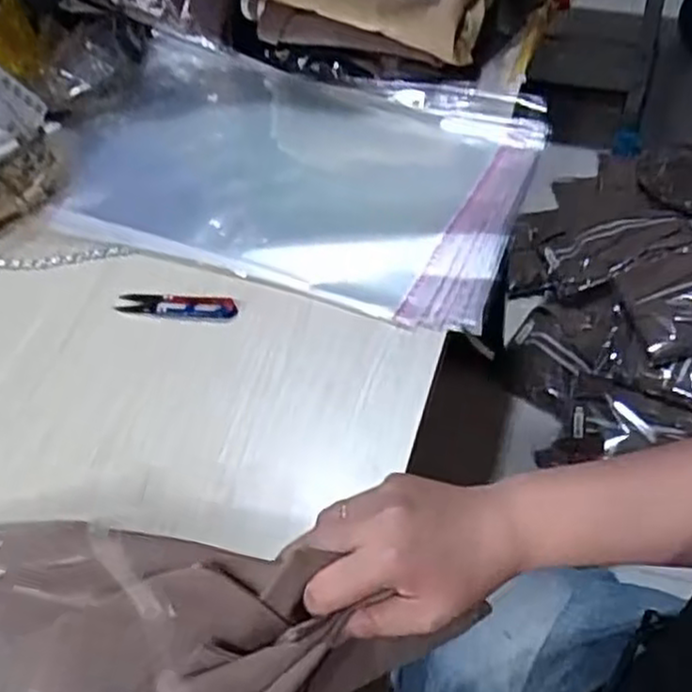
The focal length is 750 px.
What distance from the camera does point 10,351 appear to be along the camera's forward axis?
26.54 inches

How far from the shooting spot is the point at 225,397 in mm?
651

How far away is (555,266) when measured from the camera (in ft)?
5.26

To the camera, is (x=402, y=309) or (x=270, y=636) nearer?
(x=270, y=636)

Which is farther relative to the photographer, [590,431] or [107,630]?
[590,431]

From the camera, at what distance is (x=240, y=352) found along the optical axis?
650 millimetres

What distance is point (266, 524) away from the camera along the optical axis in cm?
64.0

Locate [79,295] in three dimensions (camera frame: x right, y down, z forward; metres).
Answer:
(-0.227, -0.041, 0.693)

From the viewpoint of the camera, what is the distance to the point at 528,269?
5.297 feet

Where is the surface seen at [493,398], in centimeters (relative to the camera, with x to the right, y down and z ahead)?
(29.2, 10.4, 145.0)

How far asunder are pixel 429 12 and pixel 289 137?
20.2cm

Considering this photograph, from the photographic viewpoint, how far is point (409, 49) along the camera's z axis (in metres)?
0.79

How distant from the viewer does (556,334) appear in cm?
149.5

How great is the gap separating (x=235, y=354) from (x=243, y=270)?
0.08 metres

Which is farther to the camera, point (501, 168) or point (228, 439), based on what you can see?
point (501, 168)

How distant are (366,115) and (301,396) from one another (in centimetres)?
33.4

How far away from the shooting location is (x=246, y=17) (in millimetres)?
845

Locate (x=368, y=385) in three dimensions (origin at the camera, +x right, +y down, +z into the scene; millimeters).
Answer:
(21, 34, 642)

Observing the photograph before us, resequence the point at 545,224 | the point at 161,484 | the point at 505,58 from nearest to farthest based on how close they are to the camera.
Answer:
1. the point at 161,484
2. the point at 505,58
3. the point at 545,224

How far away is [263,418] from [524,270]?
3.577 feet

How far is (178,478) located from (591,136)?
1.67 m

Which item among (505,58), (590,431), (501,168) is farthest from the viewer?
(590,431)

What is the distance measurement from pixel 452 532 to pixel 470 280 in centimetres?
30.5
